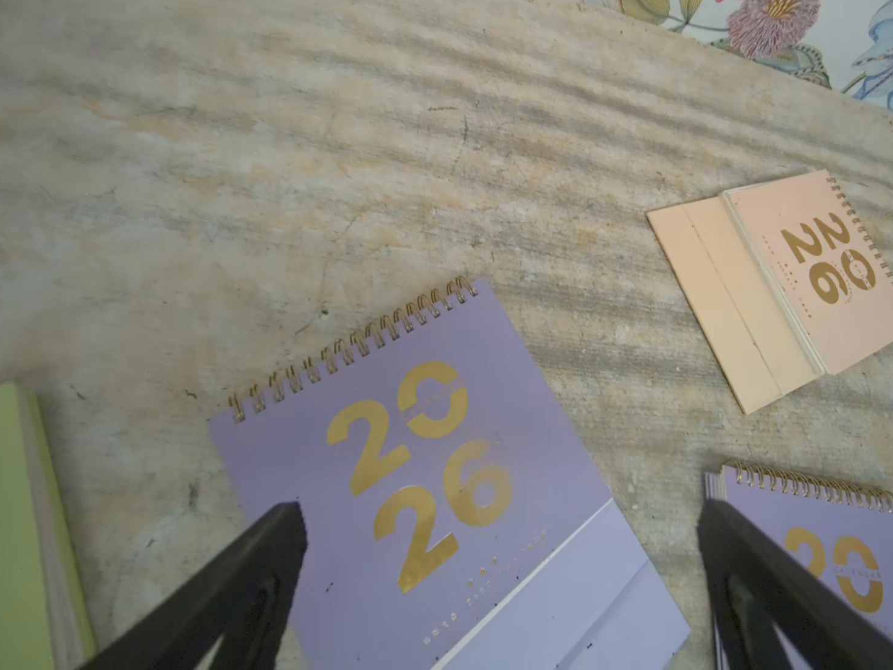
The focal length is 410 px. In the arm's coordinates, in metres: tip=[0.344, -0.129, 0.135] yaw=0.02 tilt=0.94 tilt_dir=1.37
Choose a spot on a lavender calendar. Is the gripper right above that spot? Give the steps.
Lavender calendar: pixel (418, 440)
Where the gripper would land: (435, 514)
Offset right in the picture: about -0.011 m
Offset up in the picture: about 0.031 m
Picture right, in the arm's axes = (cos(yaw), sin(yaw)) = (cos(0.02), sin(0.02)) = (1.000, 0.020)
Picture up, in the arm's axes = (-sin(yaw), cos(yaw)) = (-0.020, 1.000)
Move = offset right * picture right + offset up * picture up = -0.011 * (1.000, 0.020) + 0.031 * (-0.020, 1.000) = (-0.012, 0.031) m
Target = tip + move = (0.344, -0.129) + (-0.012, 0.031) = (0.332, -0.098) m
Distance to move = sqrt((-0.012)^2 + 0.031^2) = 0.033 m
Lined up (within 0.02 m)? 0.033 >= 0.02, so no
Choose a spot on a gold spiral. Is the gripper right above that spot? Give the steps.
Gold spiral: pixel (340, 354)
Where the gripper would land: (435, 514)
Offset right in the picture: about -0.053 m
Offset up in the picture: about 0.068 m
Picture right, in the arm's axes = (cos(yaw), sin(yaw)) = (cos(0.02), sin(0.02)) = (1.000, 0.020)
Picture up, in the arm's axes = (-sin(yaw), cos(yaw)) = (-0.020, 1.000)
Move = offset right * picture right + offset up * picture up = -0.053 * (1.000, 0.020) + 0.068 * (-0.020, 1.000) = (-0.054, 0.067) m
Target = tip + move = (0.344, -0.129) + (-0.054, 0.067) = (0.290, -0.062) m
Distance to move = sqrt((-0.054)^2 + 0.067^2) = 0.086 m
Lined up (within 0.02 m)? 0.086 >= 0.02, so no
